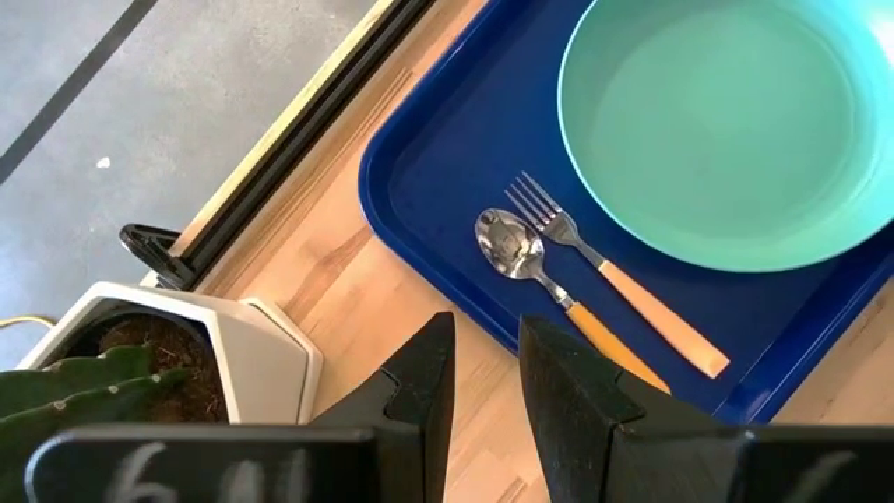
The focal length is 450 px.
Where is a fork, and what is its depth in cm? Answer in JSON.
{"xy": [541, 210], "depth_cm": 36.2}
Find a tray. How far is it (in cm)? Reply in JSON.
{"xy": [470, 132], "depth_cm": 37.8}
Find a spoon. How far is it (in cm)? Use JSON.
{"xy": [510, 242], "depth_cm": 36.2}
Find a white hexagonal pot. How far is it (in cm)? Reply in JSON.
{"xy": [268, 358], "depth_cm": 29.4}
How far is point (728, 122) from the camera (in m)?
0.346
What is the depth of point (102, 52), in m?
1.501
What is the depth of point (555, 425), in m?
0.079
